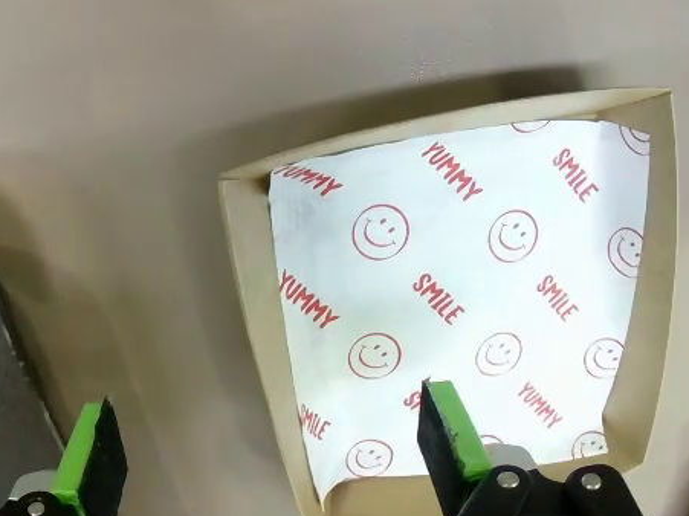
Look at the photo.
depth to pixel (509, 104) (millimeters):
153
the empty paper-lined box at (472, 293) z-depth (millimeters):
187
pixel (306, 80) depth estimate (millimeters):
158
